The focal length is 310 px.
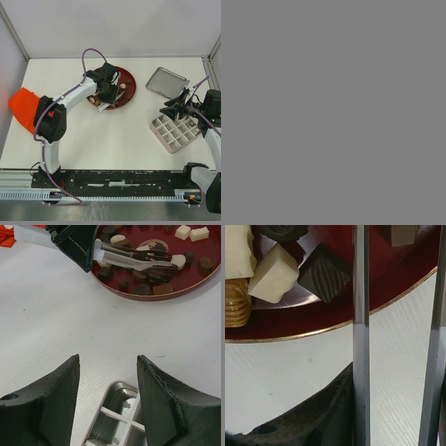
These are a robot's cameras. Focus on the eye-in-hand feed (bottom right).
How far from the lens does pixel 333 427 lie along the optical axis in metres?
0.081

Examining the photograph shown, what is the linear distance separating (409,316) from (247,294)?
106 millimetres

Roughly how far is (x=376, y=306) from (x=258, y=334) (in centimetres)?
7.2

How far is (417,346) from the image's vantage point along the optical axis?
23.0cm

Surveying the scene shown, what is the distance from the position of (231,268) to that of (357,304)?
0.308 ft

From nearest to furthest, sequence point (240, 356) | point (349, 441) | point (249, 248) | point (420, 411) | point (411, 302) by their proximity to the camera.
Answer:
1. point (349, 441)
2. point (249, 248)
3. point (411, 302)
4. point (240, 356)
5. point (420, 411)

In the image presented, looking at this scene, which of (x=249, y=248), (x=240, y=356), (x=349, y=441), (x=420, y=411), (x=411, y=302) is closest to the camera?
(x=349, y=441)

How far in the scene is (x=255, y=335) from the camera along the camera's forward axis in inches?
7.77

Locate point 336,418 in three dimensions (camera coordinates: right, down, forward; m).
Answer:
(0.001, 0.022, 0.085)

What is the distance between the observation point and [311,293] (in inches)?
7.51

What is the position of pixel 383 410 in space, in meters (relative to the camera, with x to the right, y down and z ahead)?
(0.041, 0.064, 0.262)

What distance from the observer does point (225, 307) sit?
184mm

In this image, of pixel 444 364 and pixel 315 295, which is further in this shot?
pixel 315 295

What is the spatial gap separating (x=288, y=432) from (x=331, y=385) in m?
0.039

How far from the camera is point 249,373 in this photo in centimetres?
24.2

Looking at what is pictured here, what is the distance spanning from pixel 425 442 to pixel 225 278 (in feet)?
0.442

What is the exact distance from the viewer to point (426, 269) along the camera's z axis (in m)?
0.175

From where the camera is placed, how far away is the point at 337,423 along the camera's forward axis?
0.281 ft

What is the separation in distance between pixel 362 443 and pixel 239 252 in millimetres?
118

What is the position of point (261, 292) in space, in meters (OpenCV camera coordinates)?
(-0.039, -0.024, 0.180)

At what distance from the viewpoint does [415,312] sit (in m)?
0.216

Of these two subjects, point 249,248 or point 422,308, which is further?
point 422,308

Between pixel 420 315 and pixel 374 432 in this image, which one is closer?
pixel 420 315
